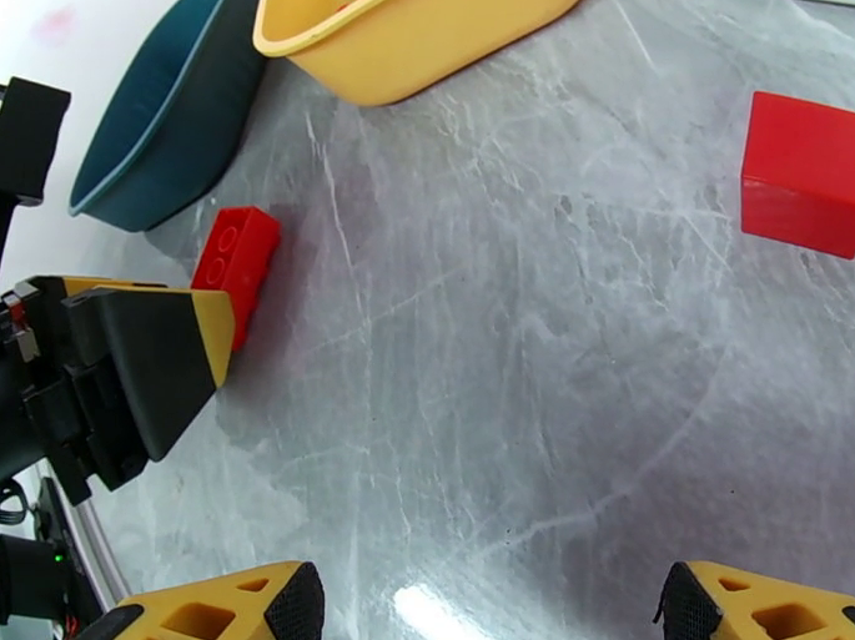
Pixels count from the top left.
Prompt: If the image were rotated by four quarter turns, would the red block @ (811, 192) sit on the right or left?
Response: Right

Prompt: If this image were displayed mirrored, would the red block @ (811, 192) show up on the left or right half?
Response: Left

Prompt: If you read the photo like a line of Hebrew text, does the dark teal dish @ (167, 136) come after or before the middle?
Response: After

